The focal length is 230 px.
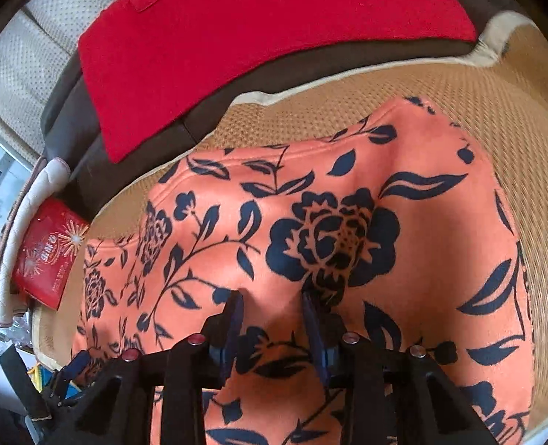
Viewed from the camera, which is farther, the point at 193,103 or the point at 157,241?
the point at 193,103

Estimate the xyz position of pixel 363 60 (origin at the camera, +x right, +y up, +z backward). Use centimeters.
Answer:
(14.9, 27.0, -27.8)

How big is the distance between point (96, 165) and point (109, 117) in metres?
0.147

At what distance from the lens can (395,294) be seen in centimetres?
9.3

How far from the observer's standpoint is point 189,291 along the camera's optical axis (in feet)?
0.419

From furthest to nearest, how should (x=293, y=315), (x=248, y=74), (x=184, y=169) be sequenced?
(x=248, y=74) > (x=184, y=169) > (x=293, y=315)

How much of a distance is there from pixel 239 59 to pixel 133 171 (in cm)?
35.2

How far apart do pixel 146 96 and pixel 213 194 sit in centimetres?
40.4

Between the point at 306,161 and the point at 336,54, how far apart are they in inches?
11.23

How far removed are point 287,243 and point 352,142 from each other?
8.1 cm

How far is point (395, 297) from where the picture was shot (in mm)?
92

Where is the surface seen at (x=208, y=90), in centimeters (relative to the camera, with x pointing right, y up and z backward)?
(-12.1, 24.7, -35.1)

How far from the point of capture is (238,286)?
0.121 metres

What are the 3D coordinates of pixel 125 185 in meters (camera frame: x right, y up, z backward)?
(-0.381, 0.100, -0.478)

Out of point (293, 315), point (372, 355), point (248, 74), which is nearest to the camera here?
point (372, 355)

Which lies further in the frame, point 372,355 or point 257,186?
point 257,186

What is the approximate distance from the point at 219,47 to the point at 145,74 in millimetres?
180

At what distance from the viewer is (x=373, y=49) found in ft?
0.860

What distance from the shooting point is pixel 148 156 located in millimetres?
433

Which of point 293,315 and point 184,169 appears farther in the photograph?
point 184,169

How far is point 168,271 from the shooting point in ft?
0.475

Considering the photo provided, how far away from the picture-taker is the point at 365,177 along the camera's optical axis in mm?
126

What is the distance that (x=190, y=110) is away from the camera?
0.376 m
